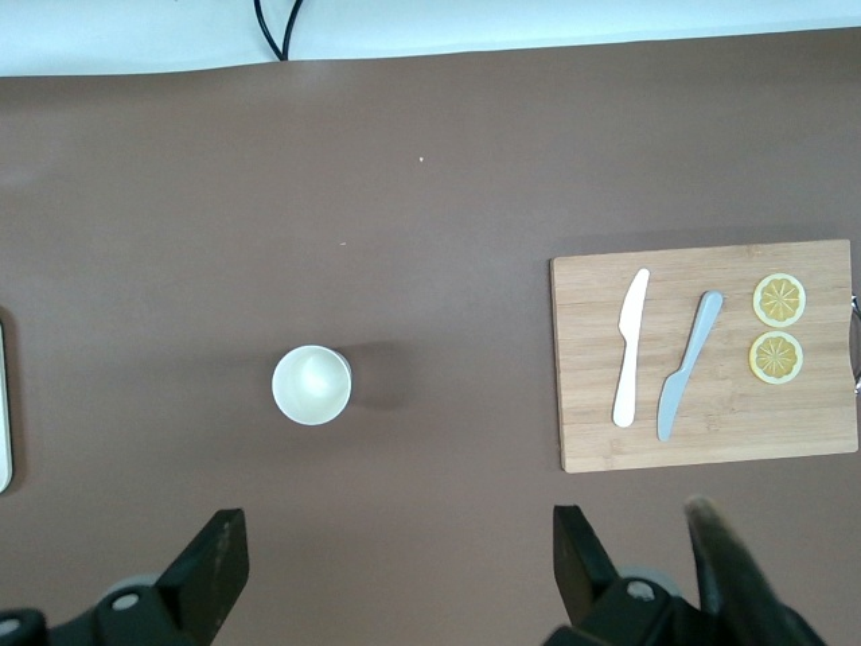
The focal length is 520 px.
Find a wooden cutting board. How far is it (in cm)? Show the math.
Location: (733, 417)
Opposite edges: (699, 249), (712, 462)
Apparent size = sqrt((712 - 699)^2 + (462 - 249)^2) = 213 px
Real size: about 23.5 cm
Depth = focal length * real size / apparent size = 520 * 23.5 / 213 = 57.4 cm
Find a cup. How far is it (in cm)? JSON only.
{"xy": [312, 380], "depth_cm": 58.0}
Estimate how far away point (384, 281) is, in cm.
57.8
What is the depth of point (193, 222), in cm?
57.5
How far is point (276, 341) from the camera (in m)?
0.580
